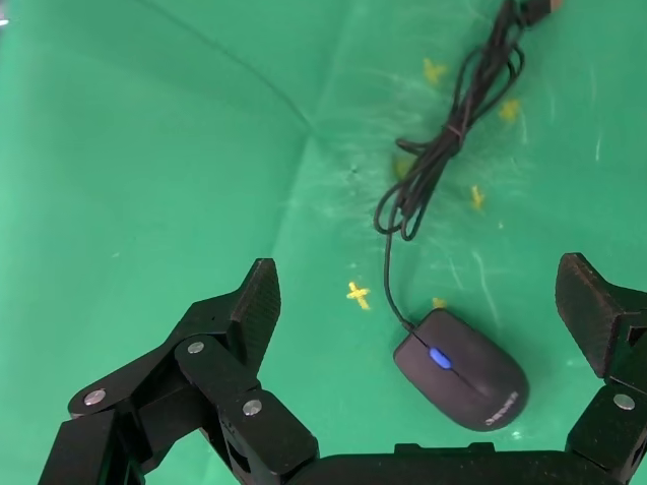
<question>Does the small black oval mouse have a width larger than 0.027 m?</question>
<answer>Yep.</answer>
